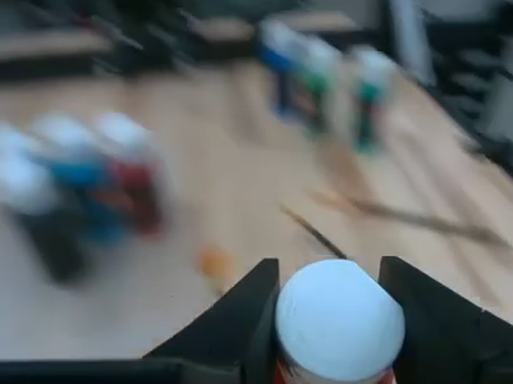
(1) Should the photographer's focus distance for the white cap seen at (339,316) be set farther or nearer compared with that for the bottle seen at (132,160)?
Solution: nearer
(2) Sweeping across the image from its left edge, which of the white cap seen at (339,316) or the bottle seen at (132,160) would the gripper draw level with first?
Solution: the bottle
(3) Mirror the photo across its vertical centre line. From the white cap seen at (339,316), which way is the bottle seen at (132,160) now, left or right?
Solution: right
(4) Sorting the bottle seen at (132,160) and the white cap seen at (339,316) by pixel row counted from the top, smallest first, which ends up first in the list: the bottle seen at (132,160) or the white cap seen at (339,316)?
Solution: the bottle
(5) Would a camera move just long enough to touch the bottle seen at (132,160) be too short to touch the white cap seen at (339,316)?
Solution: no
